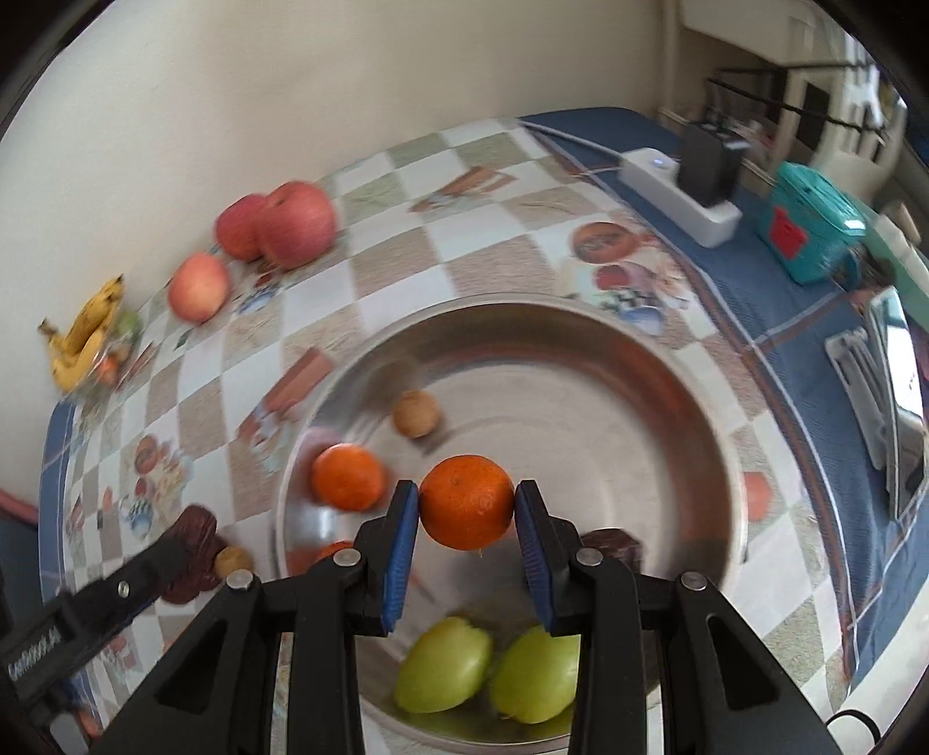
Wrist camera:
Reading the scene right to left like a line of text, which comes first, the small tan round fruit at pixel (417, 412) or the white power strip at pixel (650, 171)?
the white power strip
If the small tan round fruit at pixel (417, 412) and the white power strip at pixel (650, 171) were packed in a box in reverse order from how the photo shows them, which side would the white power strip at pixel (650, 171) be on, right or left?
left
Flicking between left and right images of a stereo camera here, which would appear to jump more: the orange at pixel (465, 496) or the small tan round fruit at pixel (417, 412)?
the orange
